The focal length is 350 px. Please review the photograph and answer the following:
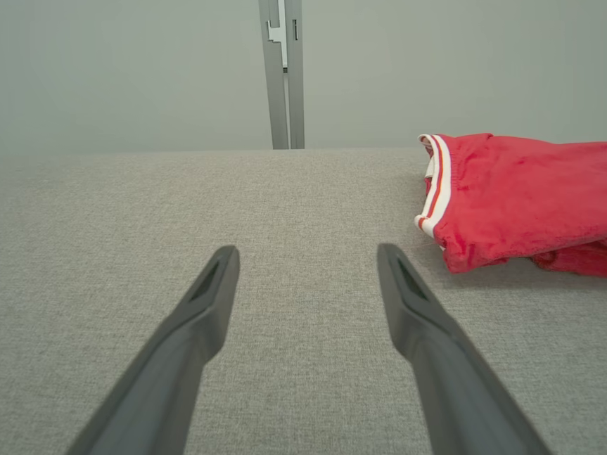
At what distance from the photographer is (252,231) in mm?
301

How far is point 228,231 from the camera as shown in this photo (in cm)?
30.1

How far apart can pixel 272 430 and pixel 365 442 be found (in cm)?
4.7

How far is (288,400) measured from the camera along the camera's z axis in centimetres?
18.7

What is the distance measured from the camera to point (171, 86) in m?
0.73

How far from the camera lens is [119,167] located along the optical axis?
17.04 inches

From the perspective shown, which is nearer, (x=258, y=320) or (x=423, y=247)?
(x=258, y=320)

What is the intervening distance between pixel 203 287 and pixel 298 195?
0.872 feet

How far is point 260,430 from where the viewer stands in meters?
0.18

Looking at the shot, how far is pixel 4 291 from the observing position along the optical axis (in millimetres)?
251

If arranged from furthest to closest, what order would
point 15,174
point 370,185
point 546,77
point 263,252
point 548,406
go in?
point 546,77
point 15,174
point 370,185
point 263,252
point 548,406

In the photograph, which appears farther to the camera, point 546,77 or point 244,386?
point 546,77

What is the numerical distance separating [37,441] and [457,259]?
0.27 meters

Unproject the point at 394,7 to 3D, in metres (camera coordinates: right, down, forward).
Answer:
(0.170, -0.412, 0.642)

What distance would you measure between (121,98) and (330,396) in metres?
0.79

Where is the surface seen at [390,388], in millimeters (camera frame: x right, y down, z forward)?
(47, 89, 191)

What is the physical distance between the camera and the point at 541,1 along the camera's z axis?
0.63 meters

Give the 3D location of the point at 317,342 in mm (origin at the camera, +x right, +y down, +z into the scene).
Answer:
(8, 70, 213)

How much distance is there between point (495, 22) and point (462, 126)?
0.20 meters

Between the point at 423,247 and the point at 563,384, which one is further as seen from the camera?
the point at 423,247

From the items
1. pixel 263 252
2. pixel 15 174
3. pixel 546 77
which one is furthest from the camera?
pixel 546 77

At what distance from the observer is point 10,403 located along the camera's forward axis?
0.19 metres

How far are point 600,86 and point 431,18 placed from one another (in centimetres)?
38.9
